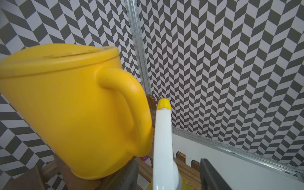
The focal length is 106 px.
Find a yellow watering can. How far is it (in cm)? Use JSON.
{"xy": [65, 107], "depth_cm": 8.0}
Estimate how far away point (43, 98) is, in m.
0.073
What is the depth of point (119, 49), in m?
0.431
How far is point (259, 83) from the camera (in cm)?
33.2
